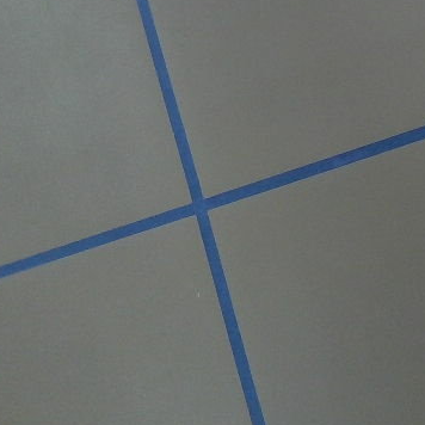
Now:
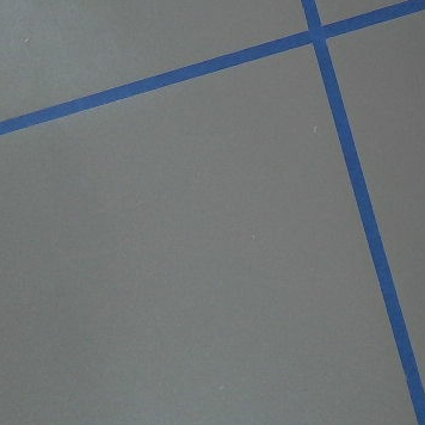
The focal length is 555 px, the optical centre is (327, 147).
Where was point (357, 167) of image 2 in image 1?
[236, 333]
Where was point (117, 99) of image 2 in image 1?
[21, 270]
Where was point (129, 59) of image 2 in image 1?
[32, 232]
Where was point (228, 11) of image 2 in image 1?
[119, 186]
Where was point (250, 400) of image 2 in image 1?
out of view
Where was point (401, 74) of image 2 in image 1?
[275, 243]
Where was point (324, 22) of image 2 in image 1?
[205, 195]
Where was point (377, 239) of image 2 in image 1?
[256, 404]
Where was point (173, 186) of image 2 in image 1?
[70, 353]
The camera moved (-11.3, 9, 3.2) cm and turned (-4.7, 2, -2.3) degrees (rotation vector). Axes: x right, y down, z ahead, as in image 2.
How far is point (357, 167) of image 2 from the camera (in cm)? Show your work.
Match in image 1: (236, 333)
Lens distortion: small
With the camera's turn undone = (236, 333) rotated by (4.7, -2, 2.3) degrees = (212, 281)
Parallax in x = 212 - 357 = -145 px
Pixels from centre = 212 - 327 = -115 px
Depth = (focal length * move right - pixels from centre * move ahead) / parallax = (555 * (-11.3) - (-115) * 3.2) / (-145) = (-6271.5 - (-368)) / (-145) = -5903.5 / (-145) = 40.7 cm
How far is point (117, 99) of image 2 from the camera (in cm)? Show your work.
Match in image 1: (21, 270)
Lens distortion: small
With the camera's turn undone = (21, 270) rotated by (4.7, -2, 2.3) degrees = (-4, 212)
Parallax in x = -4 - 117 = -121 px
Pixels from centre = -4 - 327 = -331 px
Depth = (focal length * move right - pixels from centre * move ahead) / parallax = (555 * (-11.3) - (-331) * 3.2) / (-121) = (-6271.5 - (-1059.2)) / (-121) = -5212.3 / (-121) = 43.1 cm
